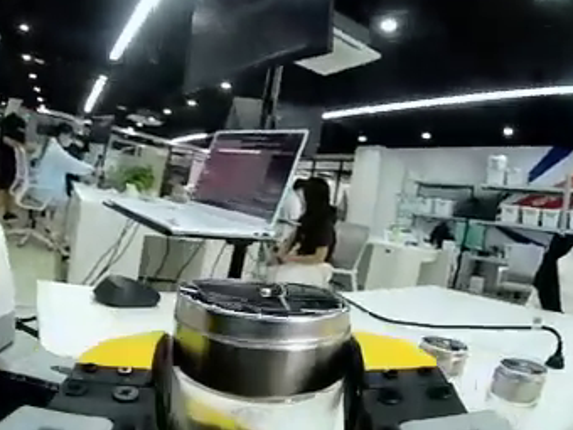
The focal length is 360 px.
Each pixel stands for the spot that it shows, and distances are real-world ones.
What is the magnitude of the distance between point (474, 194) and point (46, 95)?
6.945 metres

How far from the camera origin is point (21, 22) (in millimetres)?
3401

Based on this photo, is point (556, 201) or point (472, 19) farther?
point (556, 201)

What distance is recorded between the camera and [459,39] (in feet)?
9.840

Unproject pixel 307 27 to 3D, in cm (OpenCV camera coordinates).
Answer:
(4.8, -37.8, 65.2)

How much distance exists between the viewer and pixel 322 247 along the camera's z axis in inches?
96.25

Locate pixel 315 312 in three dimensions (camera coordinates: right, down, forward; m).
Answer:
(0.008, 0.025, 0.090)

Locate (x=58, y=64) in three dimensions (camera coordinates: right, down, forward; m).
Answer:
(-3.794, -2.431, 4.647)

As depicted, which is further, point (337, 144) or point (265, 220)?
point (337, 144)

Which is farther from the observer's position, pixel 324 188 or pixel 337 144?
pixel 337 144

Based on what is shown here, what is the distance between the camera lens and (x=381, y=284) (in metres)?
3.459

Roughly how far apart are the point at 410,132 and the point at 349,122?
44.10 inches

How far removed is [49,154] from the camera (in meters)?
2.871

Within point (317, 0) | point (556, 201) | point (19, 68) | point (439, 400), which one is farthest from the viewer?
point (19, 68)

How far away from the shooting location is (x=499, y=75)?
11.203ft

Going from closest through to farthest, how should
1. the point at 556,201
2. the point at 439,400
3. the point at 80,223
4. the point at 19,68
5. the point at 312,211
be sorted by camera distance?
1. the point at 439,400
2. the point at 80,223
3. the point at 312,211
4. the point at 556,201
5. the point at 19,68

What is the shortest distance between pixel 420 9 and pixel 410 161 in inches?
131.61

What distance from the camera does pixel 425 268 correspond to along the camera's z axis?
377.0 cm

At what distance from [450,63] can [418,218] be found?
9.048ft

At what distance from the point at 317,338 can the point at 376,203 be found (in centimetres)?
609.0

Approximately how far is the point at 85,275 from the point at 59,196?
167.6 centimetres

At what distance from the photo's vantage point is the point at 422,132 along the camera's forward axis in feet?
18.656

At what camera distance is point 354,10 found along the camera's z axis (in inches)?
116.10
